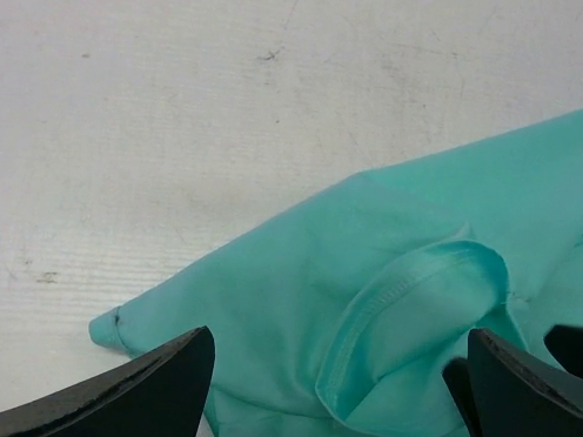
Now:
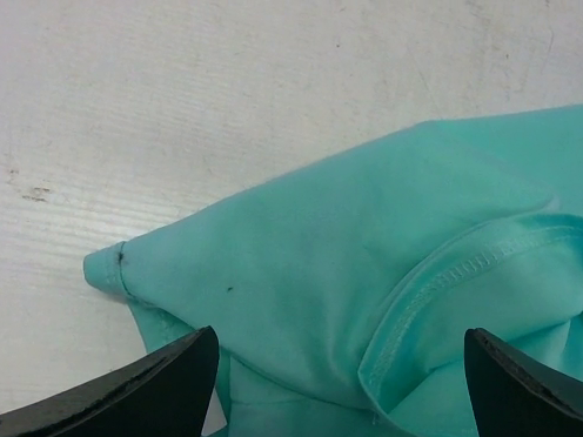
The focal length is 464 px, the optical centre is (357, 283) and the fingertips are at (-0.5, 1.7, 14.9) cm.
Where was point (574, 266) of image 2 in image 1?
[478, 279]
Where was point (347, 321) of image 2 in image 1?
[304, 348]
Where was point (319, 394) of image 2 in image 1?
[288, 409]
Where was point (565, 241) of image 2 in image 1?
[469, 260]
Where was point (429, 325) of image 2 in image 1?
[372, 341]
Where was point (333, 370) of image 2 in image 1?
[297, 389]
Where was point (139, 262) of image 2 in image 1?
[132, 321]
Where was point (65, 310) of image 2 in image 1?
[78, 366]
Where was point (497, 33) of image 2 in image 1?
[413, 88]
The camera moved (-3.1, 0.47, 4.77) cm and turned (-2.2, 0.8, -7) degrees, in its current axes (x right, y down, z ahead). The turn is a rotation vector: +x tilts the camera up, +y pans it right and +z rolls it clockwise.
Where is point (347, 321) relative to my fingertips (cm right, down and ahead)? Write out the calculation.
In image 1: (304, 348)
Lens distortion: small
Without the rotation = (304, 348) rotated by (2.2, -0.8, 7) degrees = (291, 323)
Parallax in x = 291 − 347 = -56 px
Pixels from centre = 291 − 357 = -66 px
Depth = (focal length × move right − pixels from centre × move ahead) ÷ parallax = (464 × (-3.1) − (-66) × 4.77) ÷ (-56) = (-1438.4 − (-314.82)) ÷ (-56) = -1123.58 ÷ (-56) = 20.1 cm
Right of the camera = (x − centre x) × depth ÷ focal length = (347 − 357) × 20.1 ÷ 464 = -0.4 cm
Down from the camera = (y − centre y) × depth ÷ focal length = (321 − 283) × 20.1 ÷ 464 = 1.6 cm
Offset = (right, down, depth) − fingertips = (-0.4, 1.6, 20.1) − (-0.5, 1.7, 14.9) = (0.1, -0.1, 5.2) cm
Between the fingers? no
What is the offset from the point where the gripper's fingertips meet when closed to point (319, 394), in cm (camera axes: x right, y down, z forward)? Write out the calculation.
In image 1: (288, 409)
Lens distortion: small
Without the rotation = (288, 409) rotated by (2.2, -0.8, 7) degrees = (268, 381)
Parallax in x = 268 − 319 = -51 px
Pixels from centre = 268 − 357 = -89 px
Depth = (focal length × move right − pixels from centre × move ahead) ÷ parallax = (464 × (-3.1) − (-89) × 4.77) ÷ (-51) = (-1438.4 − (-424.53)) ÷ (-51) = -1013.87 ÷ (-51) = 19.9 cm
Right of the camera = (x − centre x) × depth ÷ focal length = (319 − 357) × 19.9 ÷ 464 = -1.6 cm
Down from the camera = (y − centre y) × depth ÷ focal length = (394 − 283) × 19.9 ÷ 464 = 4.8 cm
Offset = (right, down, depth) − fingertips = (-1.6, 4.8, 19.9) − (-0.5, 1.7, 14.9) = (-1.1, 3.1, 5.0) cm
Between the fingers? no
